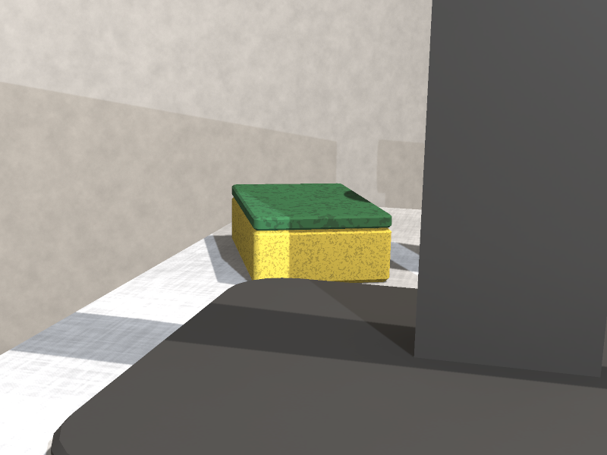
The distance between the lens and point <106, 402> is 21 cm.
The range from the camera to the sponge located at <310, 233> is 35 cm.
Point <591, 45> has a depth from the camera of 21 cm.
From the look of it, point <491, 51> is 22 cm from the camera.
Ranking point <577, 218> and point <96, 126> by depth, the farther comes out as point <96, 126>.
Checking point <580, 324> against point <420, 50>, the one with less depth is point <580, 324>.
